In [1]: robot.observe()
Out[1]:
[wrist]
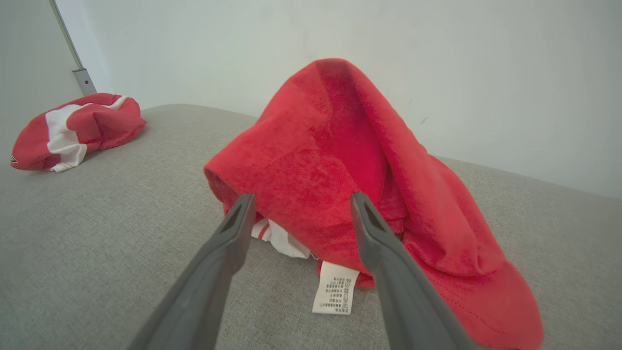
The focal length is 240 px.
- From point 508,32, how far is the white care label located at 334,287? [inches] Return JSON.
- {"value_in": 18.6}
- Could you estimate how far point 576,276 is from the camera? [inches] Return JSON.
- {"value_in": 6.8}
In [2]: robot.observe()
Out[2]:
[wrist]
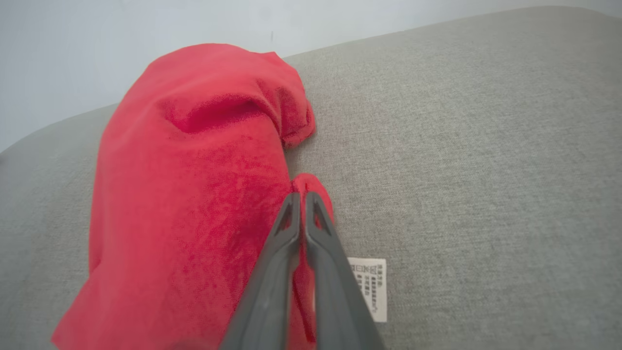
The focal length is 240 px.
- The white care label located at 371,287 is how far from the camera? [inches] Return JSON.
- {"value_in": 4.3}
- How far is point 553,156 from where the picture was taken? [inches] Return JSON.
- {"value_in": 5.0}
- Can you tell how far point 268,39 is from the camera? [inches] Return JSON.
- {"value_in": 19.0}
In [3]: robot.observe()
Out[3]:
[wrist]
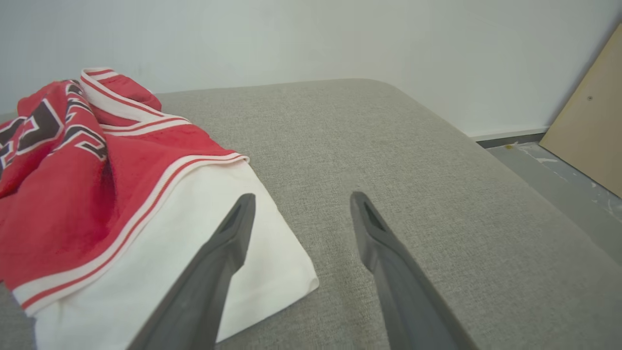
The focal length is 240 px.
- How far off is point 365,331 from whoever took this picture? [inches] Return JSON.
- {"value_in": 5.1}
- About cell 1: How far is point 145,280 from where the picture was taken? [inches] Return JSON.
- {"value_in": 7.0}
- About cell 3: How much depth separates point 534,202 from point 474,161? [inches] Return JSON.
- {"value_in": 1.4}
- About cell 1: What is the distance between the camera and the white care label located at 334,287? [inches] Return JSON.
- {"value_in": 6.2}
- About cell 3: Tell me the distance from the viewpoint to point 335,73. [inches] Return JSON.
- {"value_in": 22.3}
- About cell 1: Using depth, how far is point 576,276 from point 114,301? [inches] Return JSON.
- {"value_in": 13.8}
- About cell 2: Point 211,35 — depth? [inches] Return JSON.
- {"value_in": 18.9}
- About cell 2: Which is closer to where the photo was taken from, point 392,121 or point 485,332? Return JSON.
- {"value": "point 485,332"}
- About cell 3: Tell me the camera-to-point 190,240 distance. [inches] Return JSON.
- {"value_in": 5.7}
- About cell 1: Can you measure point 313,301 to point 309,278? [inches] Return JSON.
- {"value_in": 0.7}
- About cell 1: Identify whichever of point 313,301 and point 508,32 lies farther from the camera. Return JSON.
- {"value": "point 508,32"}
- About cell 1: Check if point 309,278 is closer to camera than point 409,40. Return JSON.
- {"value": true}
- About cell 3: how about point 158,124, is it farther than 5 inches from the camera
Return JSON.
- {"value": true}
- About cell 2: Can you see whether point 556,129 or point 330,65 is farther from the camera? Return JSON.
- {"value": "point 330,65"}
